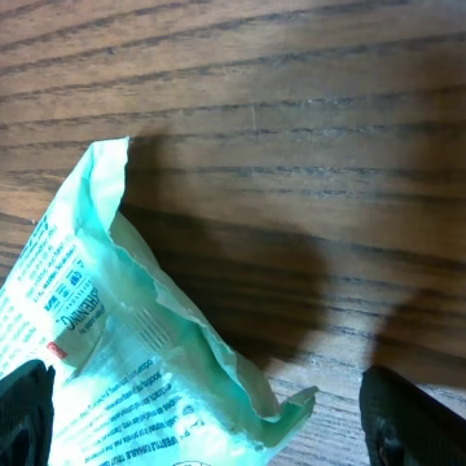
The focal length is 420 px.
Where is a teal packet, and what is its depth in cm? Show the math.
Position in the image: (165, 401)
Endpoints: (20, 254), (289, 437)
Span in pixels = √((289 - 20)² + (437 - 254)²) = 325 px
Real span ≈ 7.5 cm
Distance from the camera = focal length · real span / span in pixels = 420 · 7.5 / 325 = 9.7 cm
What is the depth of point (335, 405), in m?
0.107
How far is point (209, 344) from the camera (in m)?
0.093
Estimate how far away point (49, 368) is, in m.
0.103
